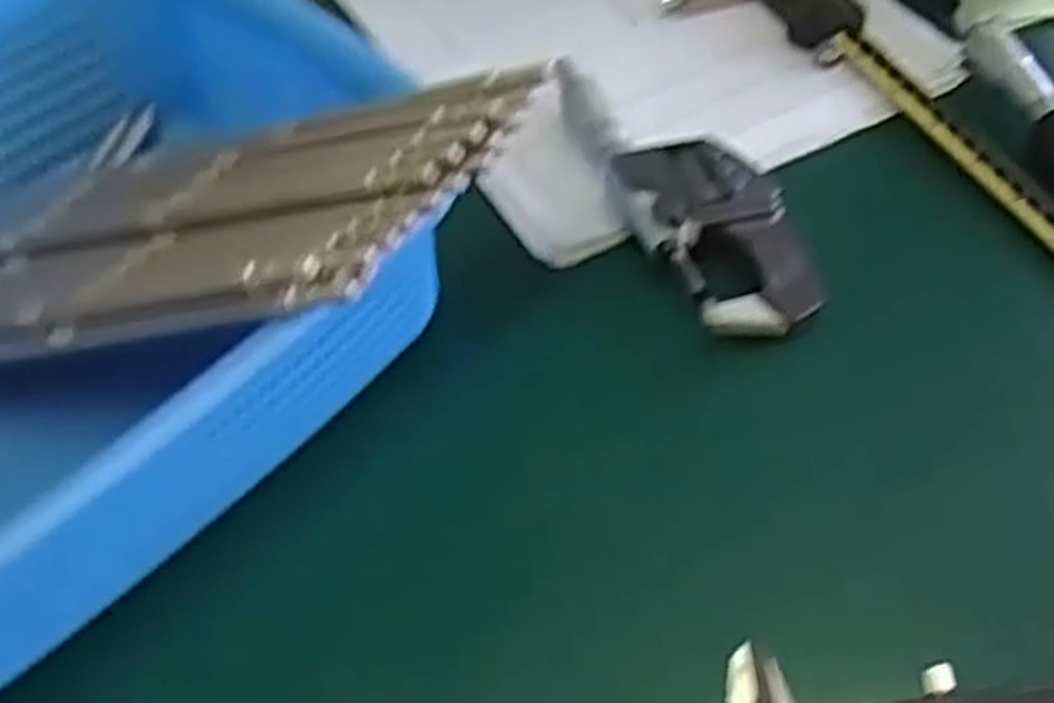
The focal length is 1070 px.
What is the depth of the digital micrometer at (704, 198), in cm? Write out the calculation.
Endpoints: (562, 59), (783, 336)
Real size ≈ 13.9 cm
Size in the image = √((783 − 562)² + (336 − 59)²) = 354 px
Distance from the camera = focal length × real size / size in the image = 1070 × 13.9 / 354 = 42.0 cm
